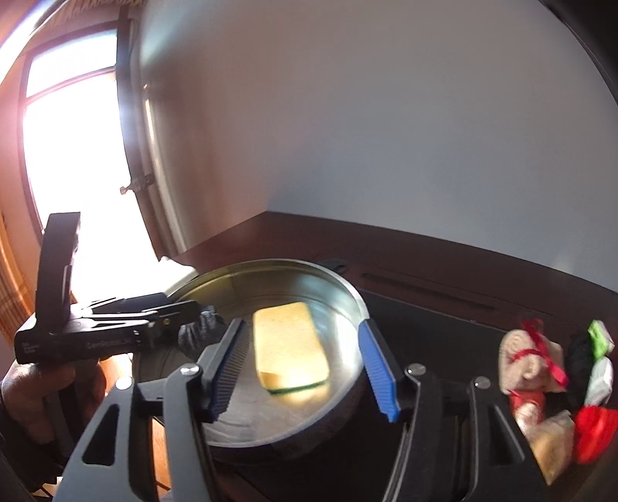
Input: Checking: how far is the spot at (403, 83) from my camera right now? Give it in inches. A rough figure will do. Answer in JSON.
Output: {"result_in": 14}
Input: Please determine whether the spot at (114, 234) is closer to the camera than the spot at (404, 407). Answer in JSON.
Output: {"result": false}
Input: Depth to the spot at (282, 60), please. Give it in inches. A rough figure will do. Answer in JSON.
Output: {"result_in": 19}
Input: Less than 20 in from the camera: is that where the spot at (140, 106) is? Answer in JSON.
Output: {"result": false}
